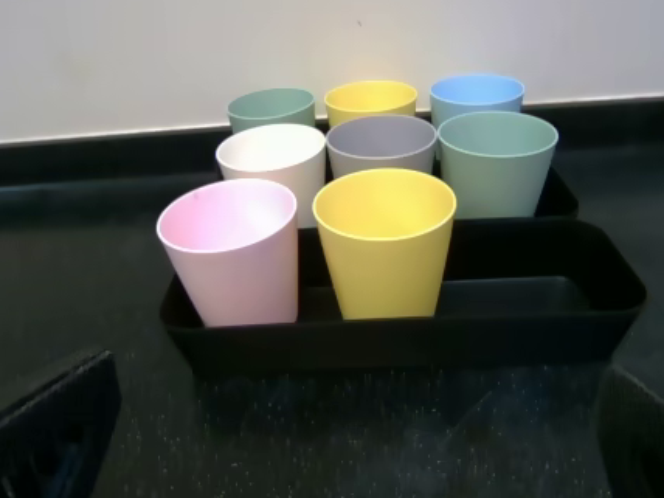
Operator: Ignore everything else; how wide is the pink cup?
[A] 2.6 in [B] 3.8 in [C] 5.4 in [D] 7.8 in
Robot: [A] 2.6 in
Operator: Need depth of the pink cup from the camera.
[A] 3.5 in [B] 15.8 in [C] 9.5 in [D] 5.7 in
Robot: [C] 9.5 in
